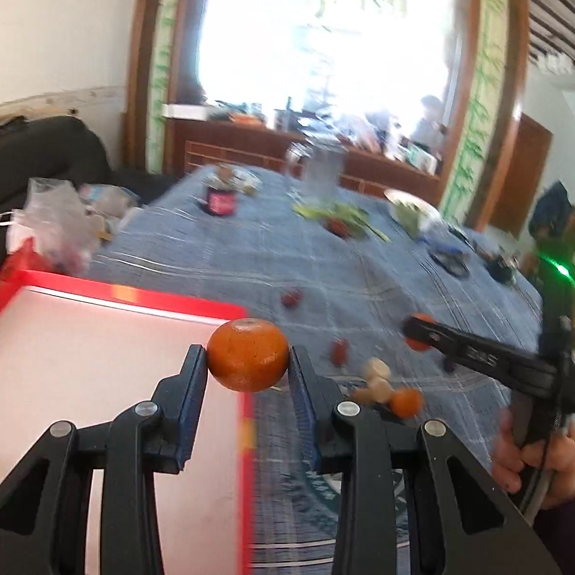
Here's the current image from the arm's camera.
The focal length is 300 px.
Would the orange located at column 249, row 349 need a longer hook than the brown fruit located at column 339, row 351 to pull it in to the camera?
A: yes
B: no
B
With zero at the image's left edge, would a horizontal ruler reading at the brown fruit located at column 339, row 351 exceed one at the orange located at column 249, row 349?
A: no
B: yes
B
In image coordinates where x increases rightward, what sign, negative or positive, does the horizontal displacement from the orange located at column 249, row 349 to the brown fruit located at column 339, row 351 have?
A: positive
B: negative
A
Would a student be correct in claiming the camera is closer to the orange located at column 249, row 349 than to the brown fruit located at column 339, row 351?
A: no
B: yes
B
